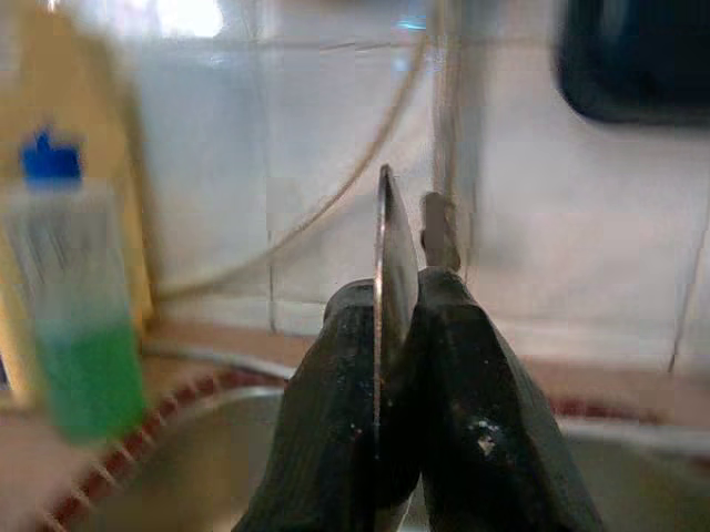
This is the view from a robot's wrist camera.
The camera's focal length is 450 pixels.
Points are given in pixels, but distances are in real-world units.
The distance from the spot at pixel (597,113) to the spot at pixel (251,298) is 13.9 inches.
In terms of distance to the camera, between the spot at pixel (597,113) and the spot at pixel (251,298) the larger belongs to the spot at pixel (251,298).
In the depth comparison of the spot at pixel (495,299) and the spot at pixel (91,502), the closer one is the spot at pixel (91,502).
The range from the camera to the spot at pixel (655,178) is 14.2 inches.
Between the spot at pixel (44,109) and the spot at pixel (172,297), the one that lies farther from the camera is the spot at pixel (172,297).
